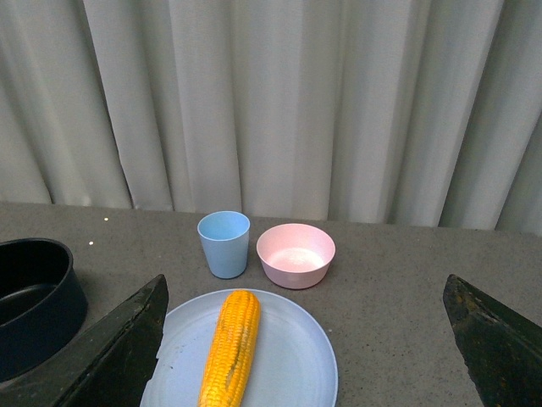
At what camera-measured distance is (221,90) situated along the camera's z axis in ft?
1.779

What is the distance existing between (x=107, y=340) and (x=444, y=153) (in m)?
0.614

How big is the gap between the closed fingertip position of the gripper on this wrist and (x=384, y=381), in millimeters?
344

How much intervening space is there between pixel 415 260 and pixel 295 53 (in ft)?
1.242

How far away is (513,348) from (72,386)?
0.091 metres

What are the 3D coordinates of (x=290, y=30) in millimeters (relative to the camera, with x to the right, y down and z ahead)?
(29, -258, 490)

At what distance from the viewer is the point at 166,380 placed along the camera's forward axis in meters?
0.368

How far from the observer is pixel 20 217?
2.207 ft

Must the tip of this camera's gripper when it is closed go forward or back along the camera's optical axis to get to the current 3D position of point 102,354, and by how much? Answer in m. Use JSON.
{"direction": "back", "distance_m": 0.032}

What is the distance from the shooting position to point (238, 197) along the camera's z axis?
0.663 meters

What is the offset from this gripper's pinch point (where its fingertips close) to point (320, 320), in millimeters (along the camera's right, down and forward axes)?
(58, 128, 347)

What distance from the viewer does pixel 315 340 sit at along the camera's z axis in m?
0.397

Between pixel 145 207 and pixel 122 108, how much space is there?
0.211 metres

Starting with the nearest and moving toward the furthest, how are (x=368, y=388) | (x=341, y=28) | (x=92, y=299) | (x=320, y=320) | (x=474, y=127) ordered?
1. (x=368, y=388)
2. (x=320, y=320)
3. (x=92, y=299)
4. (x=341, y=28)
5. (x=474, y=127)

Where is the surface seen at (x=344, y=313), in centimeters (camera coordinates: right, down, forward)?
(9.9, 14.4, 45.8)

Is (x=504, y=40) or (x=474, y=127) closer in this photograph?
(x=504, y=40)

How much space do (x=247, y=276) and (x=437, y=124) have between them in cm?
40.3

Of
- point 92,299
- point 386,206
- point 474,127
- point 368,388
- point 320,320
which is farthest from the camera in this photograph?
point 386,206

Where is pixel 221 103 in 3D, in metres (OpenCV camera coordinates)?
(-0.082, -0.170, 0.553)

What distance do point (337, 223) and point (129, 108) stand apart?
41.9 cm

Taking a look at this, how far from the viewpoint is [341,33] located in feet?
1.701

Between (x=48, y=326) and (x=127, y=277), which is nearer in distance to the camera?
(x=48, y=326)

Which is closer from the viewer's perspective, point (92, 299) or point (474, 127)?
point (92, 299)

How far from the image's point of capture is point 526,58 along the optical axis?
0.487 meters

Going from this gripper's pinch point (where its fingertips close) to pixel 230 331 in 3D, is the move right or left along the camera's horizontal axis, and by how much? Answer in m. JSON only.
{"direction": "left", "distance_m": 0.052}

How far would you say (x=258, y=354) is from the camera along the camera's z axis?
0.398 meters

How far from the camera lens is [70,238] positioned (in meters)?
0.608
